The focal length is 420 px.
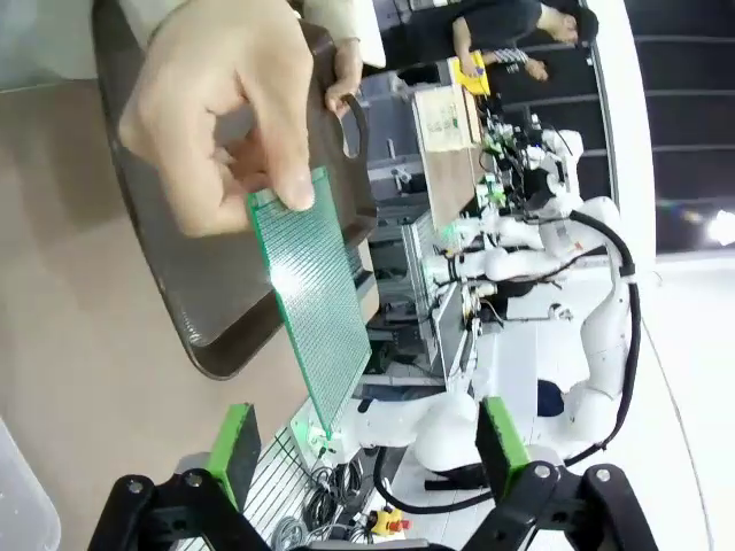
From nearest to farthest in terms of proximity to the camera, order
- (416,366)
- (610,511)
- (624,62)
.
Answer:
1. (610,511)
2. (416,366)
3. (624,62)

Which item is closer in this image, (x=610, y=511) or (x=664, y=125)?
(x=610, y=511)

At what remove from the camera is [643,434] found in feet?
9.327

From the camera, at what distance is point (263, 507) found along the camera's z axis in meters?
0.808

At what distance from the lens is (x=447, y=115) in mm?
1641

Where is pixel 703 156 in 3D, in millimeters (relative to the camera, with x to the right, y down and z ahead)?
(4781, -1771, 4316)

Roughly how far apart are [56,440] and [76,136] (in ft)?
1.090

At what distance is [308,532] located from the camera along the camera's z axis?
936mm

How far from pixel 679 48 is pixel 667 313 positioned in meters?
3.693

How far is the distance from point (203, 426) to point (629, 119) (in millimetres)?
6167

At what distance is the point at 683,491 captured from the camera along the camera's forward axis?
2193mm

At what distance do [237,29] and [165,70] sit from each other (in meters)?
0.039

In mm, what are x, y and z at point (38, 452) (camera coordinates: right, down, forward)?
(-334, 175, 297)

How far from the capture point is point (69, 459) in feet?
1.085

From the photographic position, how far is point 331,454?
1004 millimetres

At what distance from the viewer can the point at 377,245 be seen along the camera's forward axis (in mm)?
2551

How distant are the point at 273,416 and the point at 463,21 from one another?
1.858 metres

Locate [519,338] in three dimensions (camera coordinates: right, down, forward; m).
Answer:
(0.906, 0.341, 2.350)

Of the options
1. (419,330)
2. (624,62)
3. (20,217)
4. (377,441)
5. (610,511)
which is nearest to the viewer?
(610,511)

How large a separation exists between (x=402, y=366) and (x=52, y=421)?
2.169 meters

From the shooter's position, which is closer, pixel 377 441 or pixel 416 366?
pixel 377 441

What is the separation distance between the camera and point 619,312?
73.0 centimetres

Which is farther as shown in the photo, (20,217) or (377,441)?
(377,441)
